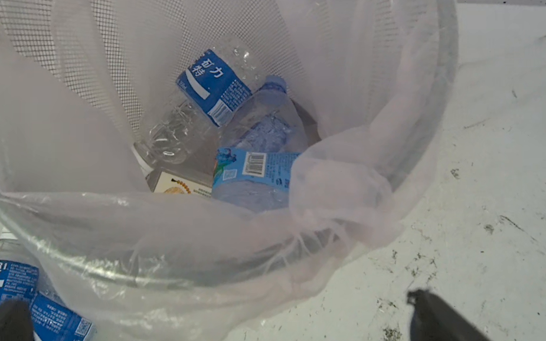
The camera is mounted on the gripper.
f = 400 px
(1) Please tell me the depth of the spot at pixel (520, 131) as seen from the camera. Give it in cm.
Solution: Roughly 47.5 cm from the viewpoint.
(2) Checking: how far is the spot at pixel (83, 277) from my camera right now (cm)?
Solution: Close to 15.3 cm.
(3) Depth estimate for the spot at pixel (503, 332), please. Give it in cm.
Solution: That's 41.5 cm.
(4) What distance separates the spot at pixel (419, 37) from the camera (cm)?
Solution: It's roughly 20.4 cm from the lens.
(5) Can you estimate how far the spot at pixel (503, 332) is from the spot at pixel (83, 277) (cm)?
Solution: Roughly 38.6 cm.
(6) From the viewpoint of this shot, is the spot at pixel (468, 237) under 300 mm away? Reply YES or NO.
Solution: NO
